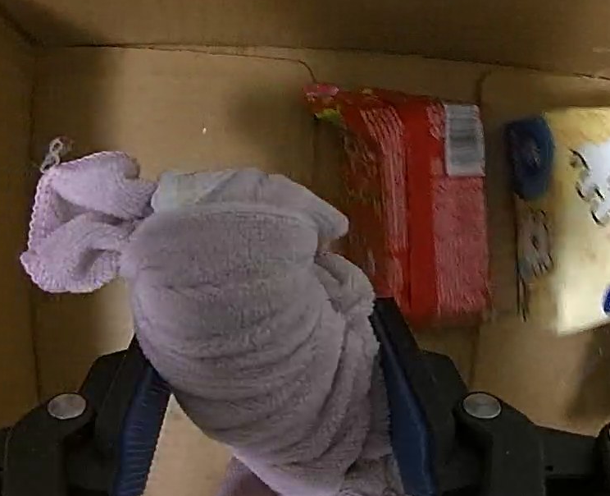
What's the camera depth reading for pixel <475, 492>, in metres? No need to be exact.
0.07
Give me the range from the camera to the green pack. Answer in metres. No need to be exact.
green pack not found
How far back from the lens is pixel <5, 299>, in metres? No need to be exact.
0.15
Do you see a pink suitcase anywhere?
no
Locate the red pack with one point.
<405, 195>
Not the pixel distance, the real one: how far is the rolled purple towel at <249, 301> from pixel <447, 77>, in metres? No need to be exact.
0.16
